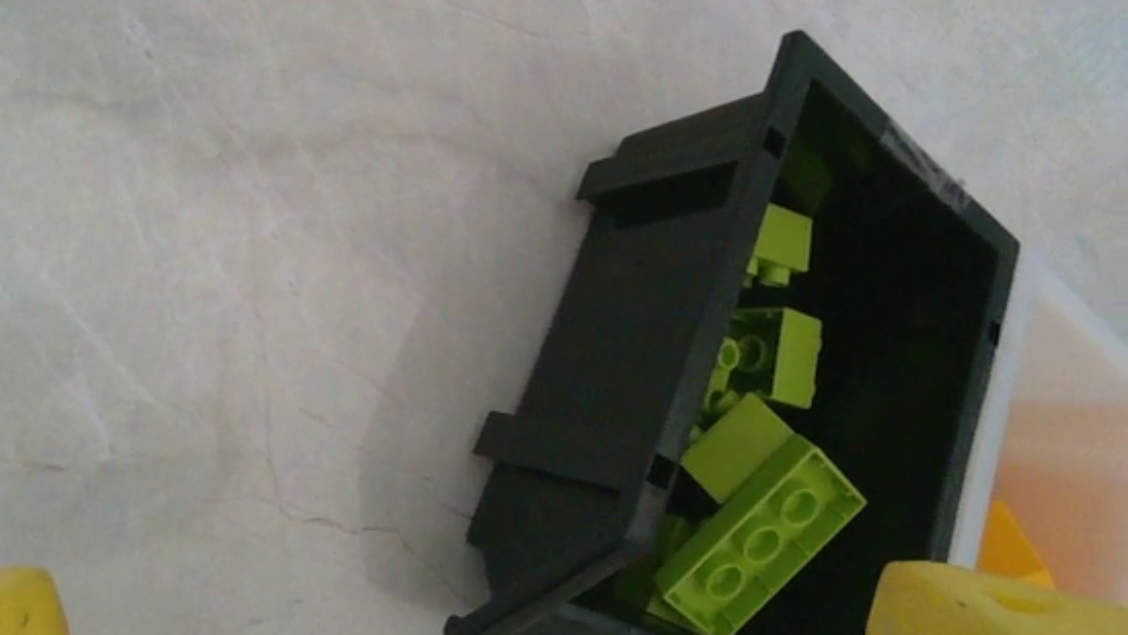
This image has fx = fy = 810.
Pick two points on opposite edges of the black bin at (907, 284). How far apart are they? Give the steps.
Physical size ≈ 13.1 cm
Opposite edges: (557, 312), (969, 453)
Size in pixels = sqrt((969 - 557)^2 + (453 - 312)^2) = 435 px
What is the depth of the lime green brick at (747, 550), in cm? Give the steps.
Physical size ≈ 6.5 cm
Opposite edges: (682, 616), (833, 464)
Size in pixels = sqrt((833 - 682)^2 + (616 - 464)^2) = 214 px
Depth = focal length * physical size / size in pixels = 810 * 6.5 / 214 = 24.6 cm
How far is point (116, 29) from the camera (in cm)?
20.4
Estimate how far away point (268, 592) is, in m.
0.216
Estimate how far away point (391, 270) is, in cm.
23.9
